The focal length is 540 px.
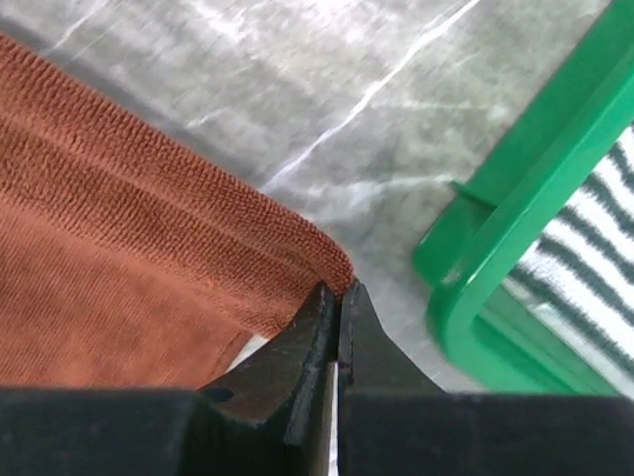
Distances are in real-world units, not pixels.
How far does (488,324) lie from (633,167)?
9.0 cm

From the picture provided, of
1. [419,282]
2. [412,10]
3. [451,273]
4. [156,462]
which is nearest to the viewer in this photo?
[156,462]

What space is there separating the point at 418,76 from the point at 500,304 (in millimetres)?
96

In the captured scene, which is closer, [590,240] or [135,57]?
[135,57]

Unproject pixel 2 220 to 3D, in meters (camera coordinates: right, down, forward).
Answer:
(-0.104, -0.006, 0.186)

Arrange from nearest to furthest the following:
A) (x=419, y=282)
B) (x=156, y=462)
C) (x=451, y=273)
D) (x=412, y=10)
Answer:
(x=156, y=462) < (x=451, y=273) < (x=412, y=10) < (x=419, y=282)

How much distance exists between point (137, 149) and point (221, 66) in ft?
0.128

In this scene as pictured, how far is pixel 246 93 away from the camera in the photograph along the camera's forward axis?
0.618 feet

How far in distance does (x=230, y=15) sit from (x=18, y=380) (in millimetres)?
148

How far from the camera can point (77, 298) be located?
19.9 centimetres

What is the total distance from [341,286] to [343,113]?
0.077m

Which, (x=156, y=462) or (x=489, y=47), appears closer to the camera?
(x=156, y=462)

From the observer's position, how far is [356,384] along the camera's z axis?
8.0cm

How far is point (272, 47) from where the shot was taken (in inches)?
7.31

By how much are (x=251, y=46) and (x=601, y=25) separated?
13.9 cm

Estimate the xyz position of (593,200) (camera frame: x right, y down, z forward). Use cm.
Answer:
(11.0, -1.5, 20.7)

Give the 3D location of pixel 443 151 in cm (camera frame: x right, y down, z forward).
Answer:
(5.0, -3.5, 21.3)

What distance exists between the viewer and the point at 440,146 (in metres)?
0.212

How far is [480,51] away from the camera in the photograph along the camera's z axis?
0.204 metres

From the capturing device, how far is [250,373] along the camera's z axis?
0.086 m

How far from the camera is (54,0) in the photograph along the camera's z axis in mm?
167

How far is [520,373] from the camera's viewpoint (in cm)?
17.8

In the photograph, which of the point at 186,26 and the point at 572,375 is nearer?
the point at 186,26
